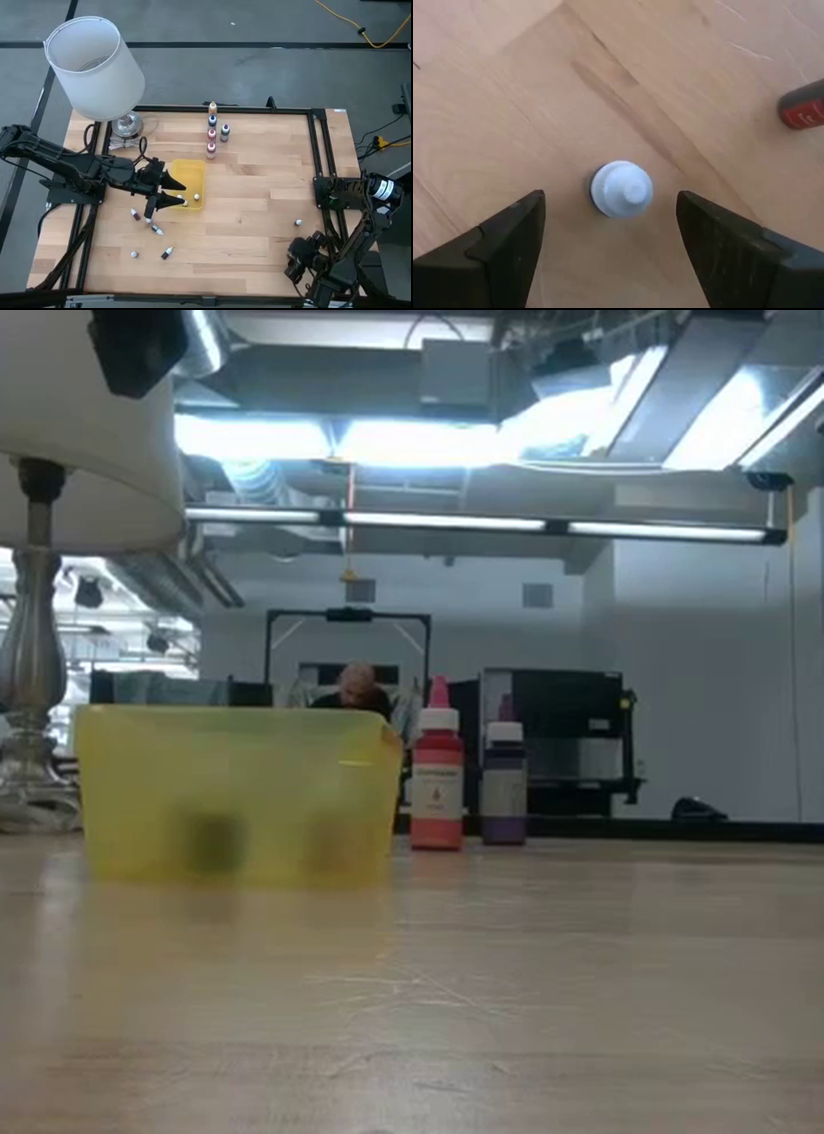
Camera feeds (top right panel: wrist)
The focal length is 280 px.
[request] What lateral offset separates the red bottle at pixel 818,102 from the gripper's fingertips?
[reply] right: 0.081 m
[request] Where along the depth axis is the red bottle at pixel 818,102, counting from the camera?
[reply] 0.110 m
